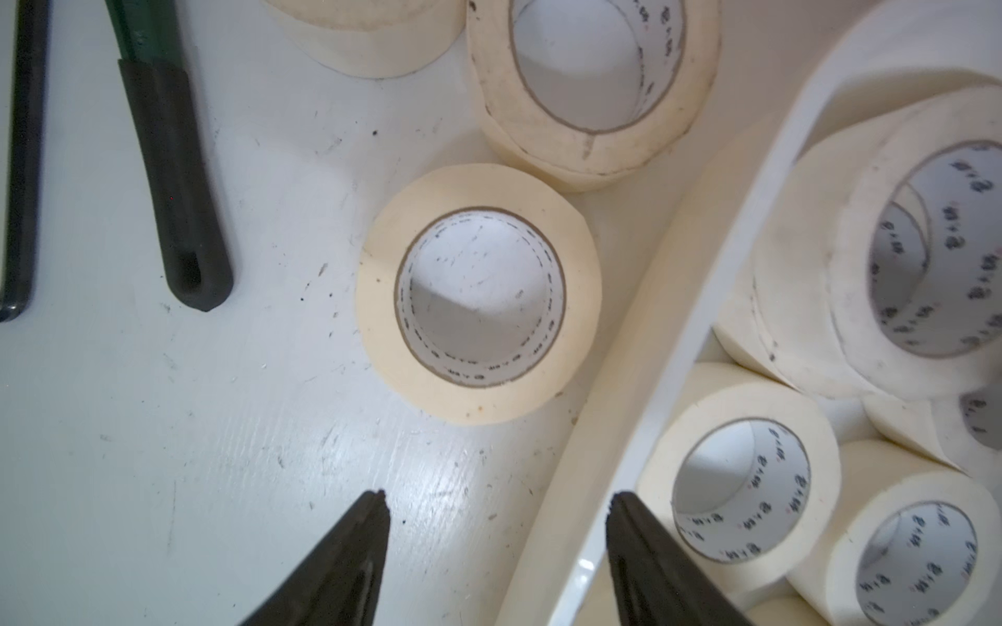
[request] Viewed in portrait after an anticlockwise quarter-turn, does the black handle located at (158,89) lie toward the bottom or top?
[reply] Bottom
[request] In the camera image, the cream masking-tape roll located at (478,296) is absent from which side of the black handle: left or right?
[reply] Left
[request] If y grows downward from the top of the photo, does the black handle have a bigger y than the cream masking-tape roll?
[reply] No
